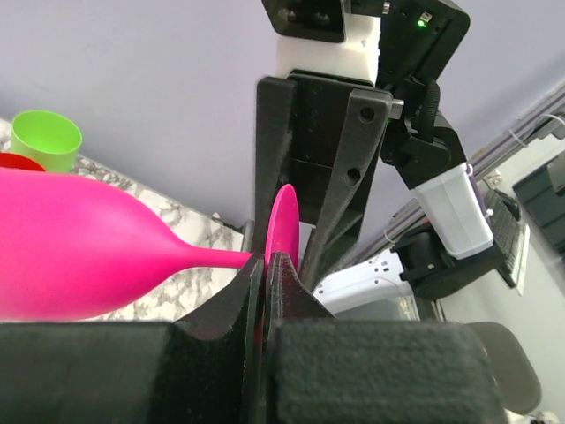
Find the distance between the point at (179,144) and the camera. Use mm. roughly 707 mm
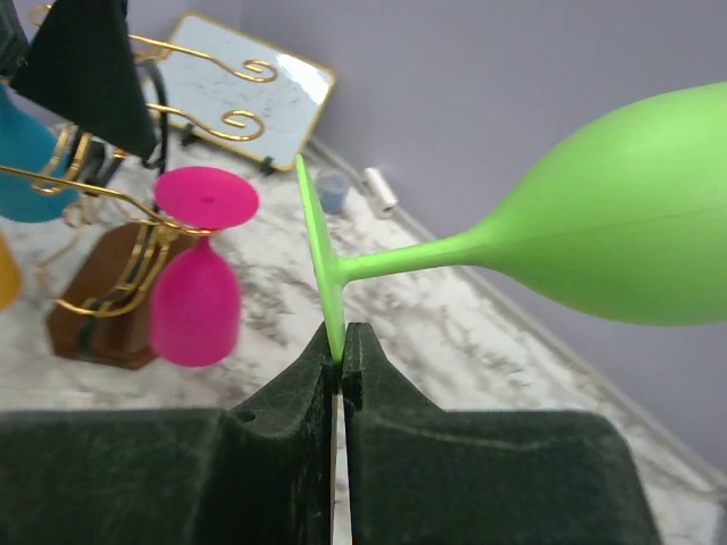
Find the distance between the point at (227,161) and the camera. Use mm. roughly 775 mm
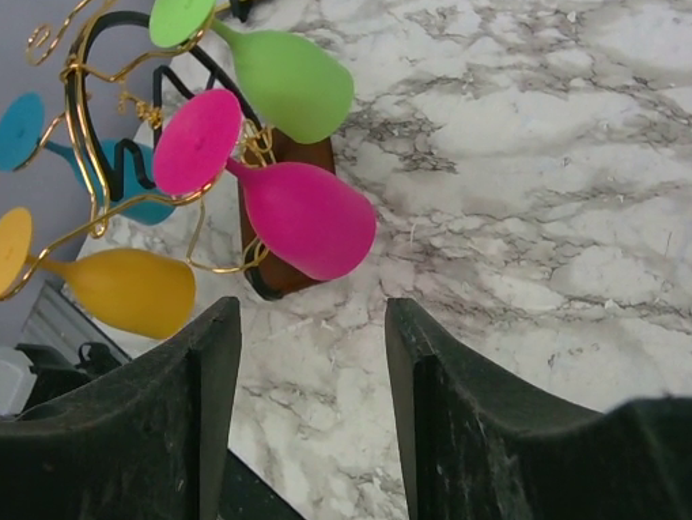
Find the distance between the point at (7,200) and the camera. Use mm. roughly 777 mm
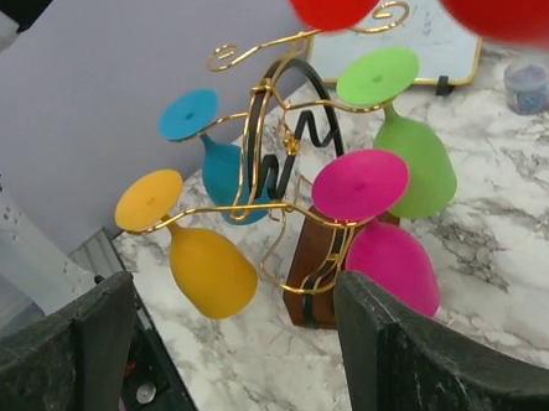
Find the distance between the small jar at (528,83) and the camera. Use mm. roughly 667 mm
